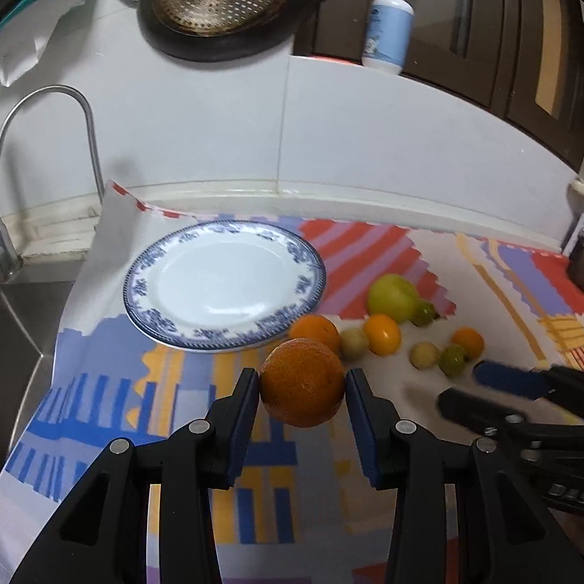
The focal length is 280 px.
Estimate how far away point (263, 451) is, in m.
0.167
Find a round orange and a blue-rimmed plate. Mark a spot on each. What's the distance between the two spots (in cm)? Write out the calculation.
Round orange: pixel (316, 327), depth ≈ 20.9 cm
Blue-rimmed plate: pixel (216, 285), depth ≈ 28.0 cm
Offset across the image ≈ 10.8 cm
Depth offset = 28.0 − 20.9 = 7.1 cm
Total distance = √(offset across the image² + depth offset²) = √(10.8² + 7.1²) = 12.9 cm
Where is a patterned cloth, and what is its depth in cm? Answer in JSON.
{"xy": [301, 497], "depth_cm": 14.6}
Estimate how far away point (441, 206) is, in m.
0.407
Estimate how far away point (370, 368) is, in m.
0.228
